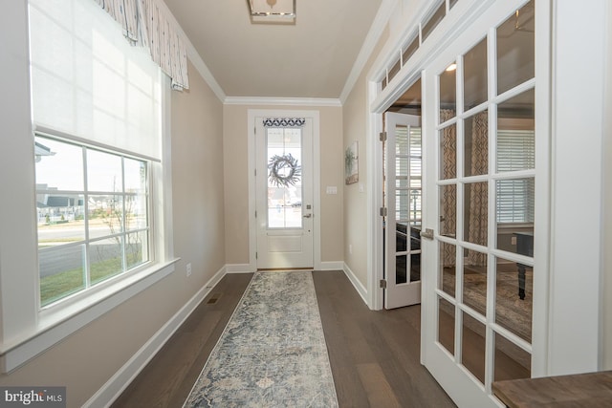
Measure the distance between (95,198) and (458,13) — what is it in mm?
2163

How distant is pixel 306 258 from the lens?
3.83 meters

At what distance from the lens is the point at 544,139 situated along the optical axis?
82cm

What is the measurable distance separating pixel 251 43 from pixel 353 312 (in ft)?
9.40

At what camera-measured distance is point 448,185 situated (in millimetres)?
1378

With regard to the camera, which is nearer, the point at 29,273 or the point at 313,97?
the point at 29,273

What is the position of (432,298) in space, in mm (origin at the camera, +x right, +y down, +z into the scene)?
(790, 590, 1497)

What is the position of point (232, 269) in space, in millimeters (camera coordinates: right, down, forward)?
(-1141, 1029, 3744)

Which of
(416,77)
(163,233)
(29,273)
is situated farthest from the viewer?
(163,233)

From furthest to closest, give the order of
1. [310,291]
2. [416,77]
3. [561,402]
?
[310,291], [416,77], [561,402]

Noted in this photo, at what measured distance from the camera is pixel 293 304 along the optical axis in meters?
2.60

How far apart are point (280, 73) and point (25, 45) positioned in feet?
7.66

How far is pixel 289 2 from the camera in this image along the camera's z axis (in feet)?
5.99

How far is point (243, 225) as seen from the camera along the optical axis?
12.4 feet

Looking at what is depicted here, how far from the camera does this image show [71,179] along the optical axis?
1251 mm

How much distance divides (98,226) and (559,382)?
2052mm

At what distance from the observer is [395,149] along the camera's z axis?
2424 mm

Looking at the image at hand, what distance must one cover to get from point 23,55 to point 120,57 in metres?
0.72

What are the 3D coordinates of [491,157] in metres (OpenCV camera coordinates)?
(0.82, -0.21, 1.07)

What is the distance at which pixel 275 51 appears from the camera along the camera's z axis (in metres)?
2.50

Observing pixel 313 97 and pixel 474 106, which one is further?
pixel 313 97

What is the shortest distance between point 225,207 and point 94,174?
234 cm

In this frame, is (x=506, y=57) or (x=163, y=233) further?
(x=163, y=233)
